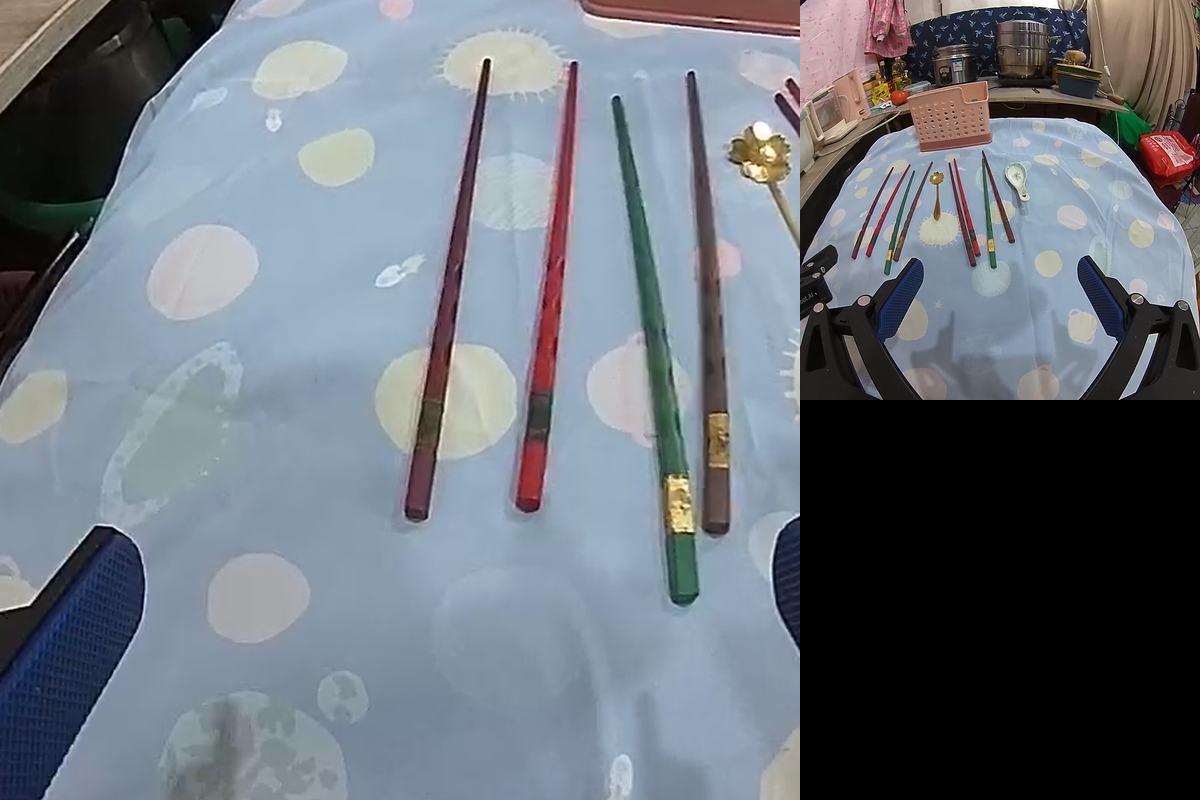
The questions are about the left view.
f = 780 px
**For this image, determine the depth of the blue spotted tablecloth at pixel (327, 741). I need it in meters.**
0.192 meters from the camera.

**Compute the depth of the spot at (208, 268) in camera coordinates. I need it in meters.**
0.299 meters from the camera.

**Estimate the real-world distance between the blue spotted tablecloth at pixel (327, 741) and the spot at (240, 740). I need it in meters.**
Best guess: 0.024 meters.

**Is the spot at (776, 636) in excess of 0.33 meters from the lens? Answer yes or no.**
No

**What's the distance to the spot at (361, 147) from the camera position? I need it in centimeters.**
Somewhere near 33.0 centimeters.

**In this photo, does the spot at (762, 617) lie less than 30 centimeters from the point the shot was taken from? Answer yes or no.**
Yes

